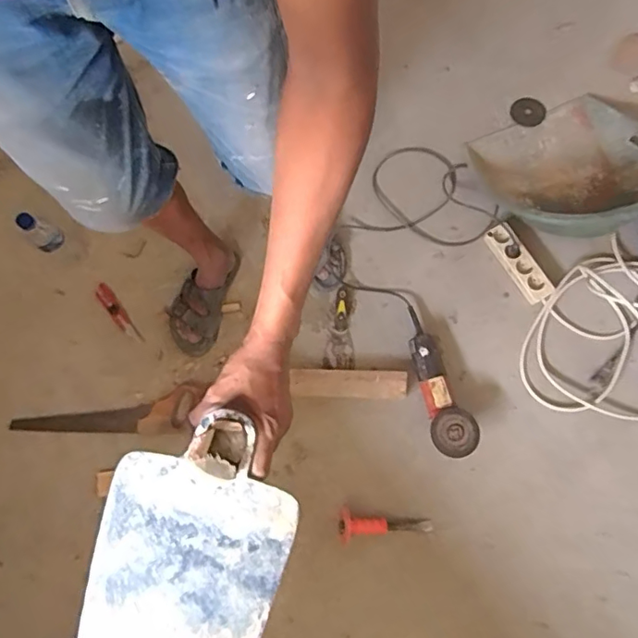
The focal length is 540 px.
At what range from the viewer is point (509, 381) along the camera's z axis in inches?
48.63

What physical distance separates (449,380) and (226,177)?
71.1 cm

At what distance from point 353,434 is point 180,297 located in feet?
1.658

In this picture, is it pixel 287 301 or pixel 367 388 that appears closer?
pixel 287 301

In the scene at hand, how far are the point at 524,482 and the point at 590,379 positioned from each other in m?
0.278

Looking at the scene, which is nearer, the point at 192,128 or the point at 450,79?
the point at 192,128

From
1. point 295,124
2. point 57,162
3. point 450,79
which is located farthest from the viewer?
point 450,79

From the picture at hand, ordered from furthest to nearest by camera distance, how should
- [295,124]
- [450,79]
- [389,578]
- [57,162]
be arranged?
1. [450,79]
2. [389,578]
3. [57,162]
4. [295,124]

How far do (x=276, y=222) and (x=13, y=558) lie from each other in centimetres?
108.4

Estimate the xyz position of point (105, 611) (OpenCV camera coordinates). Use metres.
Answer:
(-0.199, 0.274, 0.505)

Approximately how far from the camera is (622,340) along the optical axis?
1.239 metres

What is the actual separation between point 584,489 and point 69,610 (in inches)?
43.20

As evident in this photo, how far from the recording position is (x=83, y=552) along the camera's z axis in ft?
3.693

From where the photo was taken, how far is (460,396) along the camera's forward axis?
1228 mm

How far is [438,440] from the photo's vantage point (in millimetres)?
1130

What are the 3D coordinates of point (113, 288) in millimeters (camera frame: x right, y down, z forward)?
(-498, -73, 1309)

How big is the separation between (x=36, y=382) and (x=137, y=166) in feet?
2.318

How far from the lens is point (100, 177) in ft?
2.421

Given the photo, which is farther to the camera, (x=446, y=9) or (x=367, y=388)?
(x=446, y=9)

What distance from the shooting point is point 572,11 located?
5.173ft

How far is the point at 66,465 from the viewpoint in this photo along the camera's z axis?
3.925ft

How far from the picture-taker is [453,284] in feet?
4.258

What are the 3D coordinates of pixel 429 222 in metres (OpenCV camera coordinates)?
(0.271, -0.237, 1.327)
